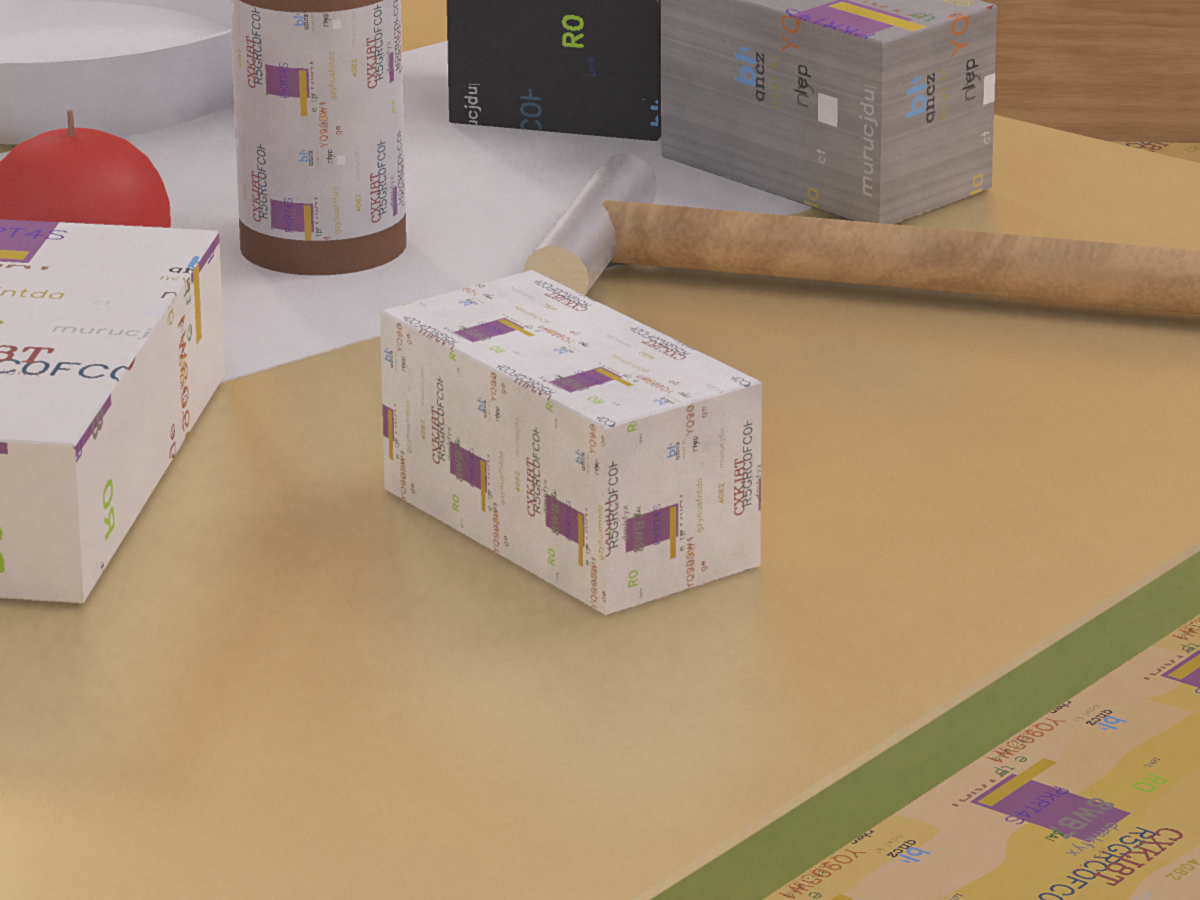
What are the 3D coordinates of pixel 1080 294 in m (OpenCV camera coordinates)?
(0.188, -0.061, 1.819)

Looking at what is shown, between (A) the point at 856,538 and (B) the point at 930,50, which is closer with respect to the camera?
(A) the point at 856,538

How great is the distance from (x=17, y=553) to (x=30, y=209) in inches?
9.97

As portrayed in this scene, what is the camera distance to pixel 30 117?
6.562ft

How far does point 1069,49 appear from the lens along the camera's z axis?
4.48 meters

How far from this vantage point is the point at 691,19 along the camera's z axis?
6.411 ft

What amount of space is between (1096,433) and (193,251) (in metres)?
0.34

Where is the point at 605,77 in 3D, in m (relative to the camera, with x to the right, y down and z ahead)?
(0.002, -0.161, 2.005)

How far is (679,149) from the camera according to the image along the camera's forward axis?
1982 mm

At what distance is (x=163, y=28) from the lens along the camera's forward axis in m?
2.15

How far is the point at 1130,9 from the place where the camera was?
445.5 centimetres

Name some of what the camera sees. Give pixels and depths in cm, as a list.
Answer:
- hammer [849, 250]: 183.7 cm

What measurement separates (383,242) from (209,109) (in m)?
0.20

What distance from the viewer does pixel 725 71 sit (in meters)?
1.95

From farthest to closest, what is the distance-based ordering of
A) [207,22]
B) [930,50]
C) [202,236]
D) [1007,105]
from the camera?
[1007,105] > [207,22] > [930,50] > [202,236]

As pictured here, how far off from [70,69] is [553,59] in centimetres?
20.7

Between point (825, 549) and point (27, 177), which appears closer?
point (825, 549)

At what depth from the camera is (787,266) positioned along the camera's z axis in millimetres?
1846
